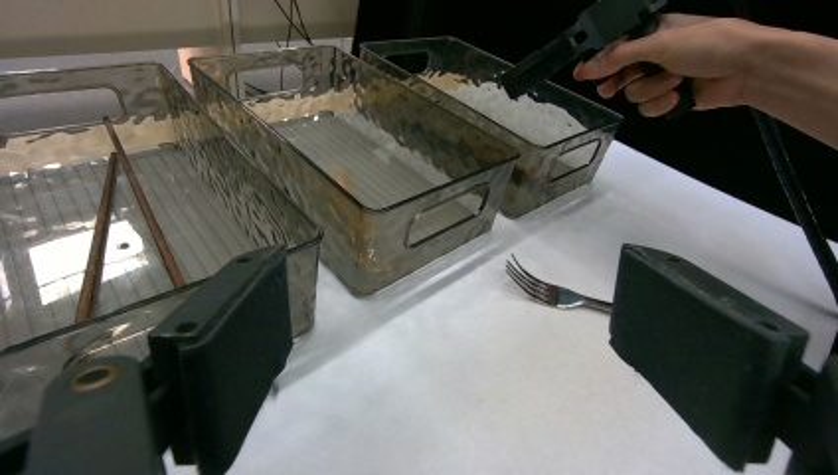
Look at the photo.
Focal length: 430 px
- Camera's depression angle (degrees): 39
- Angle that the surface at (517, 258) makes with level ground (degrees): 0
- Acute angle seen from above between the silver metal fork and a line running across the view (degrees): 31
